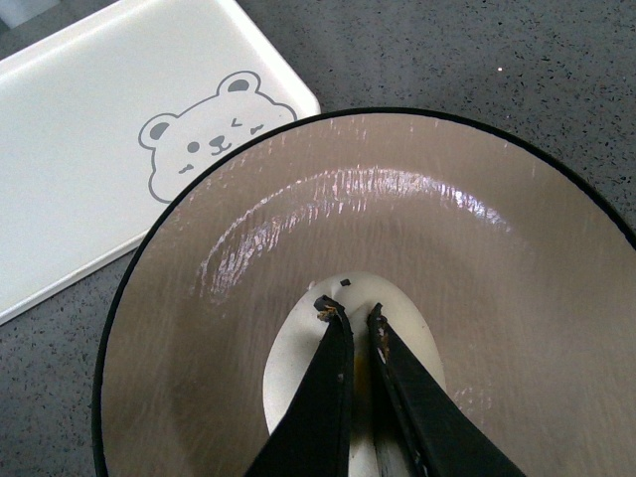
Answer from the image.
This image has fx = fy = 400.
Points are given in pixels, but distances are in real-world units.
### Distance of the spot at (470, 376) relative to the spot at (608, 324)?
approx. 5.2 cm

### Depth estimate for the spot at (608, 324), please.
approx. 13.6 cm

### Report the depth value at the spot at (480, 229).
approx. 17.4 cm

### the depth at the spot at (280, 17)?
approx. 33.2 cm

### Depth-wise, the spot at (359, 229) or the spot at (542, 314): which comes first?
the spot at (542, 314)

